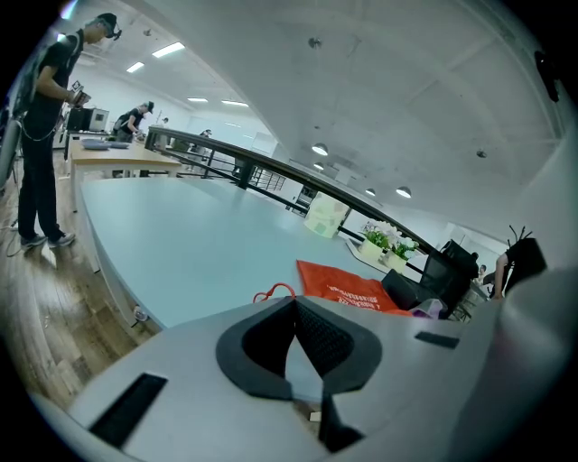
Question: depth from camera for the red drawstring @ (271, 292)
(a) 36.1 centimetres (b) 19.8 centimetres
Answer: b

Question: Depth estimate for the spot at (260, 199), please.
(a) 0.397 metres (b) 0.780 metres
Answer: b

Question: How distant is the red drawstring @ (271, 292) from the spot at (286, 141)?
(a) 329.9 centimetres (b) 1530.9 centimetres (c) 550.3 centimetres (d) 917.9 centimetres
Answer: c

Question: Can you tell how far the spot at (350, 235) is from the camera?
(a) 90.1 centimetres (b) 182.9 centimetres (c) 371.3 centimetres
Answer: a

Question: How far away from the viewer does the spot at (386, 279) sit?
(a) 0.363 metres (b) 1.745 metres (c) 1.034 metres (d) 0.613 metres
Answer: a

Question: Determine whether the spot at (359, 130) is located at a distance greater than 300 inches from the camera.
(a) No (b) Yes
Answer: a

